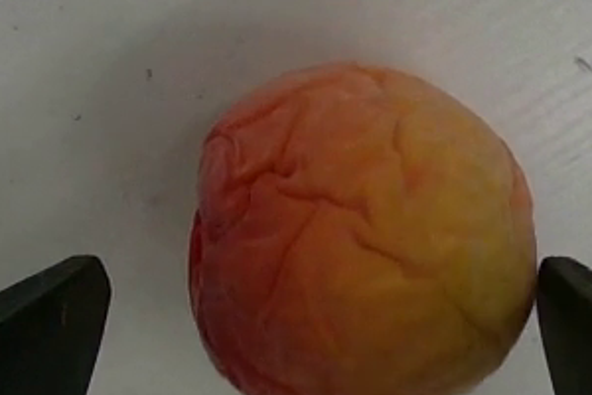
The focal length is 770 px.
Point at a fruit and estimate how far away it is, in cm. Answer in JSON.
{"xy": [364, 249], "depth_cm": 11.9}
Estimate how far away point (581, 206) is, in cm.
18.3
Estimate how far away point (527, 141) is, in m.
0.17
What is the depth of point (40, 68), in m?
0.16
